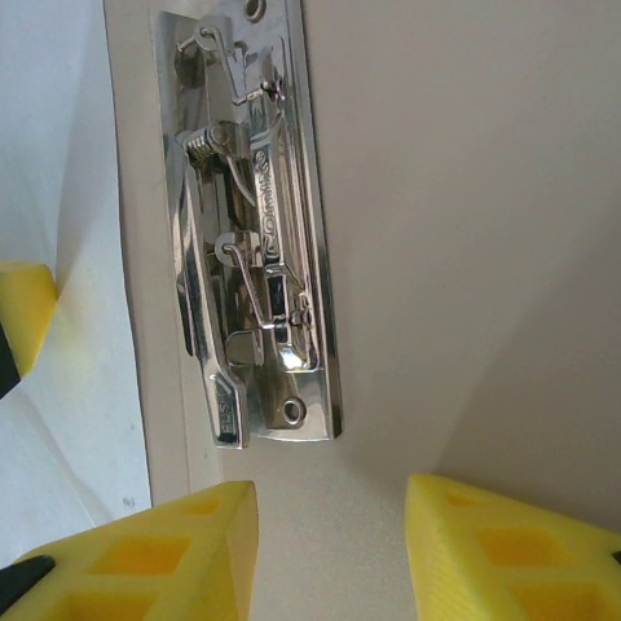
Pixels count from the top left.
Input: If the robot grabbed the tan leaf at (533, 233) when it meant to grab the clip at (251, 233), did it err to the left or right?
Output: right
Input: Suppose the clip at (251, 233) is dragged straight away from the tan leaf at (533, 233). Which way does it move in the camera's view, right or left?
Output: left
